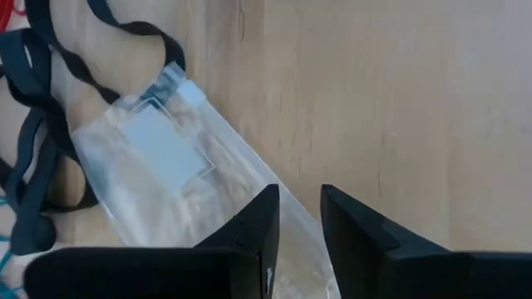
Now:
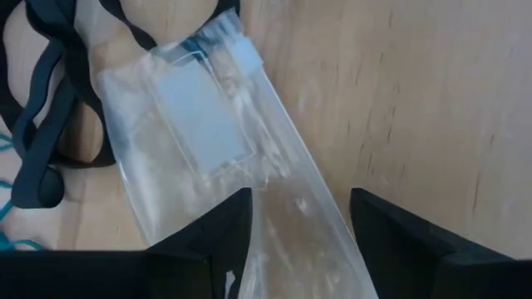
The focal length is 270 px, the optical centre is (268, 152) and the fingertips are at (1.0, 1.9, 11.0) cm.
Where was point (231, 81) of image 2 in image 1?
[184, 115]
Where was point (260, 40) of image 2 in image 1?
[204, 80]
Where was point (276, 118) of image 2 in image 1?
[226, 136]
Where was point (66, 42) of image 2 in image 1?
[45, 108]
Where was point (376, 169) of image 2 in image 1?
[305, 174]
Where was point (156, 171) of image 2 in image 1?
[137, 201]
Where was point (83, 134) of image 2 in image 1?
[68, 182]
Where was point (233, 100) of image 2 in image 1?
[190, 129]
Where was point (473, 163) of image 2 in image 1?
[373, 160]
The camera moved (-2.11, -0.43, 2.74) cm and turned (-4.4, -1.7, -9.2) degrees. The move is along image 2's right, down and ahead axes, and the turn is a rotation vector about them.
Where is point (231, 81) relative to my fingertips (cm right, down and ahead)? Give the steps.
In image 1: (184, 115)
Lens distortion: small
Corrected for the turn = (184, 115) rotated by (4.4, 1.7, 9.2) degrees = (200, 82)
Shift in x = 200 - 231 = -31 px
Pixels from centre = 200 - 268 = -68 px
Depth = (focal length · move right - pixels from centre · move ahead) / shift = (270 · (-2.11) - (-68) · 2.74) / (-31) = (-569.7 - (-186.32)) / (-31) = -383.38 / (-31) = 12.4 cm
Right of the camera = (x - centre x) · depth / focal length = (231 - 268) · 12.4 / 270 = -1.7 cm
Down from the camera = (y - centre y) · depth / focal length = (81 - 152) · 12.4 / 270 = -3.3 cm
Offset = (right, down, depth) - fingertips = (-1.7, -3.3, 12.4) - (1.0, 1.9, 11.0) = (-2.7, -5.2, 1.4) cm
Is that point where the fingertips would close? no
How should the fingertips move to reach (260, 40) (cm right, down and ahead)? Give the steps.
In image 1: (204, 80)
Lens distortion: small
Corrected for the turn = (204, 80) rotated by (4.4, 1.7, 9.2) degrees = (225, 49)
Shift in x = 225 - 260 = -35 px
Pixels from centre = 225 - 268 = -43 px
Depth = (focal length · move right - pixels from centre · move ahead) / shift = (270 · (-2.11) - (-43) · 2.74) / (-35) = (-569.7 - (-117.82)) / (-35) = -451.88 / (-35) = 12.9 cm
Right of the camera = (x - centre x) · depth / focal length = (260 - 268) · 12.9 / 270 = -0.4 cm
Down from the camera = (y - centre y) · depth / focal length = (40 - 152) · 12.9 / 270 = -5.4 cm
Offset = (right, down, depth) - fingertips = (-0.4, -5.4, 12.9) - (1.0, 1.9, 11.0) = (-1.4, -7.3, 1.9) cm
Is that point where the fingertips would close? no
